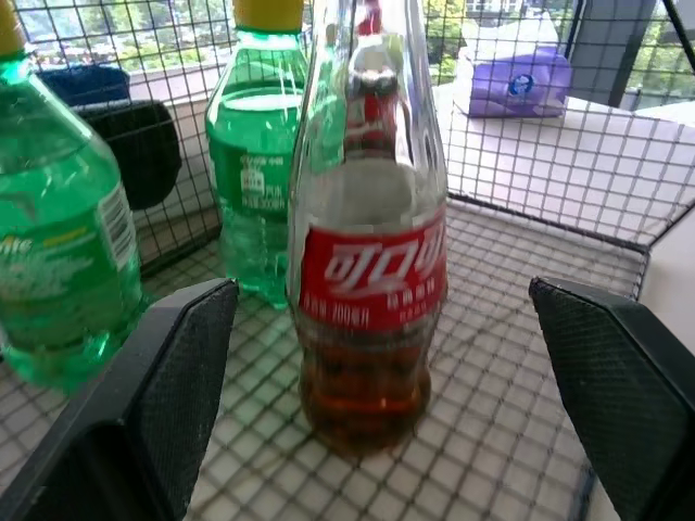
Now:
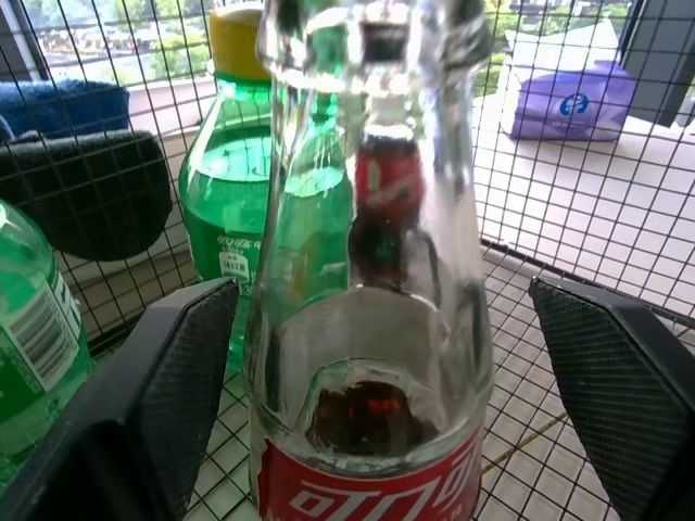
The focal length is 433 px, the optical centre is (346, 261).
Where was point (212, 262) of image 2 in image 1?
[233, 180]
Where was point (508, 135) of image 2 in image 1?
[468, 115]
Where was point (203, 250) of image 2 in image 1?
[226, 173]
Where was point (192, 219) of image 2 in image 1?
[216, 147]
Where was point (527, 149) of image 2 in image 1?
[488, 127]
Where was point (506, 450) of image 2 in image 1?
[478, 339]
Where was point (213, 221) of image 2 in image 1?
[237, 144]
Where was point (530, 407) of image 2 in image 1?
[496, 310]
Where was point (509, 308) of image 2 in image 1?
[475, 244]
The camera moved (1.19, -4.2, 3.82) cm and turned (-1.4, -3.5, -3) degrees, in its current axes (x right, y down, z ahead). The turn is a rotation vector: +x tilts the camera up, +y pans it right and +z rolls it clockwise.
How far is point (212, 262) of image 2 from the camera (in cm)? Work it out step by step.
In image 1: (233, 180)
Lens distortion: small
Without the rotation = (233, 180) rotated by (1.4, 3.5, 3) degrees = (265, 165)
Shift in y = 165 - 262 = -97 px
Pixels from centre = 165 - 261 = -96 px
Depth = (focal length × move down - pixels from centre × move ahead) / shift = (433 × (-4.2) - (-96) × 3.82) / (-97) = (-1818.6 - (-366.72)) / (-97) = -1451.88 / (-97) = 15.0 cm
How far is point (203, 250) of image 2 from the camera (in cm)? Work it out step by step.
In image 1: (226, 173)
Lens distortion: small
Without the rotation = (226, 173) rotated by (1.4, 3.5, 3) degrees = (258, 158)
Shift in y = 158 - 250 = -92 px
Pixels from centre = 158 - 261 = -103 px
Depth = (focal length × move down - pixels from centre × move ahead) / shift = (433 × (-4.2) - (-103) × 3.82) / (-92) = (-1818.6 - (-393.46)) / (-92) = -1425.14 / (-92) = 15.5 cm
